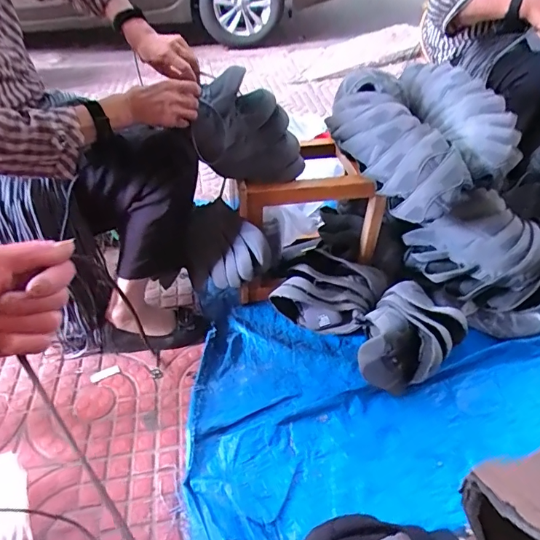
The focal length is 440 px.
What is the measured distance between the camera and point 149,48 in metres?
1.102

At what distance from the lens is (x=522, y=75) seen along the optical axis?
1.099m

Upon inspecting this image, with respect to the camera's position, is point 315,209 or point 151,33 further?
point 315,209

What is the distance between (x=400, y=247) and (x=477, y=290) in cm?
20.3

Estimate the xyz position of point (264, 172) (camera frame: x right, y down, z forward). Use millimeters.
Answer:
(-11, -196, 892)

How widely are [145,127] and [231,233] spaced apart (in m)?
0.257

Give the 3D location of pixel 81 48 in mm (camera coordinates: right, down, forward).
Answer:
(-803, -946, 1891)

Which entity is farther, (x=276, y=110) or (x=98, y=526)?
(x=276, y=110)

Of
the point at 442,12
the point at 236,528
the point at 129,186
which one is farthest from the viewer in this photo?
the point at 442,12

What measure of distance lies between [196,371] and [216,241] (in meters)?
0.269

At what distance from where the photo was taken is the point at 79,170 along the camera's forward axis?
717 mm

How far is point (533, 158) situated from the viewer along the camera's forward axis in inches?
45.75

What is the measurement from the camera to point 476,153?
828 millimetres

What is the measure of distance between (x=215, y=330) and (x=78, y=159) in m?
0.454

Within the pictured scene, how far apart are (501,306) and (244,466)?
630mm

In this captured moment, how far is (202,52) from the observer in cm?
225.2

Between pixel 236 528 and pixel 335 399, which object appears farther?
pixel 335 399

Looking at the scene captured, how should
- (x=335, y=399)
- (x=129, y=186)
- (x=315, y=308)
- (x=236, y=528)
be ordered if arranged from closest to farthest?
(x=236, y=528), (x=129, y=186), (x=335, y=399), (x=315, y=308)

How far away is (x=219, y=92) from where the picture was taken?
80.4 cm

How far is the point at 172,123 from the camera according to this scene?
2.523 feet

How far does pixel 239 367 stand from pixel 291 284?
20.5 centimetres

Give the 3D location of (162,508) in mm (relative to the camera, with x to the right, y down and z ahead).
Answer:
(-173, 384, 713)

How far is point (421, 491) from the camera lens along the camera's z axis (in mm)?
729
